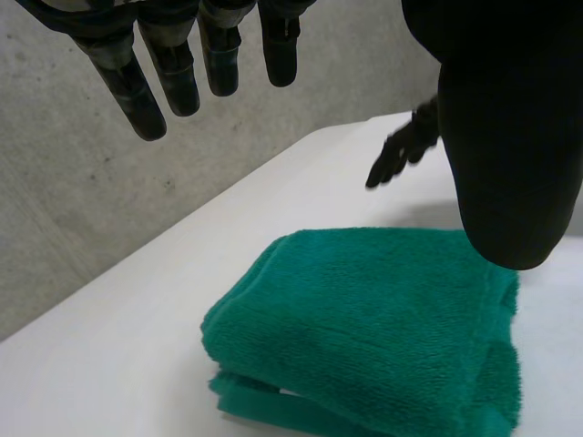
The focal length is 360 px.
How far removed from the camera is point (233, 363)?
0.834ft

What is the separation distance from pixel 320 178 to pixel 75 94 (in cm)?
43.2

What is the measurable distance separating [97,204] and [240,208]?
0.251 meters

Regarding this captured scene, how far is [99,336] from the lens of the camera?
43.6cm

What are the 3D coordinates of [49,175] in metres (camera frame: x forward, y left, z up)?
(0.573, 0.392, 0.075)

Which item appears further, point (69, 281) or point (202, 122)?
point (202, 122)

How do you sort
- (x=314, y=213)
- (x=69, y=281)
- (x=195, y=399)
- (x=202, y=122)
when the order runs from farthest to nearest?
(x=202, y=122), (x=69, y=281), (x=314, y=213), (x=195, y=399)

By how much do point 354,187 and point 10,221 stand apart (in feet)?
1.732

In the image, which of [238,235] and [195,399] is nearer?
[195,399]

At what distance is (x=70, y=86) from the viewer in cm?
58.3

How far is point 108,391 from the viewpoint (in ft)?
1.109

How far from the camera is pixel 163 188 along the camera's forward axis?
702 millimetres

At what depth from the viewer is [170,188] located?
2.338ft

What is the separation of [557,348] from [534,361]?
1.8 cm

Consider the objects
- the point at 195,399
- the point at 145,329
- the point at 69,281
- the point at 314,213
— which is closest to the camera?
the point at 195,399

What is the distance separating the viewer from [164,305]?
44.1 centimetres

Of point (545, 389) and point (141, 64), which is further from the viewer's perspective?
point (141, 64)

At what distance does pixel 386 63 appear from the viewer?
1173mm

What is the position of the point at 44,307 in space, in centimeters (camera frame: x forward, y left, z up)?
(58.0, 40.7, -14.1)

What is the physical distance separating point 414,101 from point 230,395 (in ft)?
4.223

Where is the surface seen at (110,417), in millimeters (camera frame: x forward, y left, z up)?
(308, 158, -170)

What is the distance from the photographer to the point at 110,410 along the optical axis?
0.315m

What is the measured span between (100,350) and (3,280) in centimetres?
26.6
